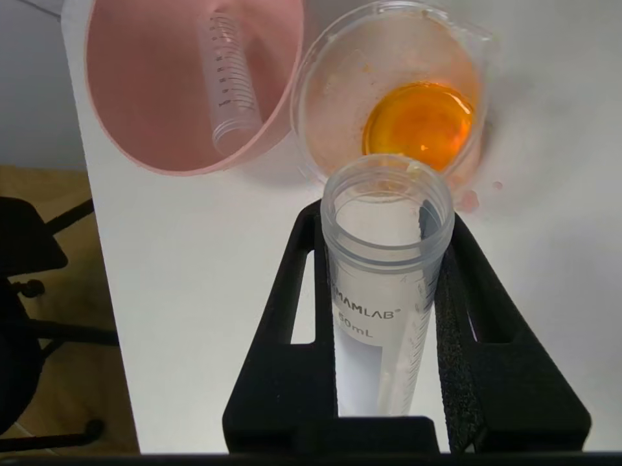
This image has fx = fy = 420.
Operator: Give the depth of the pink bowl at pixel (146, 129) relative to the camera. Answer in metres.
Robot: 0.28 m
Operator: Is it the case that the point at (170, 35) lies farther from the camera than the point at (271, 367)? Answer yes or no.
Robot: Yes
Operator: camera to the point at (475, 182) distance pls
Answer in metres.
Robot: 0.25 m
Operator: Compare the depth of the point at (549, 99) and the point at (350, 262); which is closer to the camera?
Robot: The point at (350, 262)
Operator: In this picture, how far from the camera is the point at (456, 184), in metres?
Robot: 0.26 m
Operator: Please report the distance between the lens and the point at (251, 33). Answer in metres.
Robot: 0.30 m
Operator: Any idea how far the pink bowl at pixel (146, 129) is from the point at (549, 99), in metres?
Robot: 0.25 m
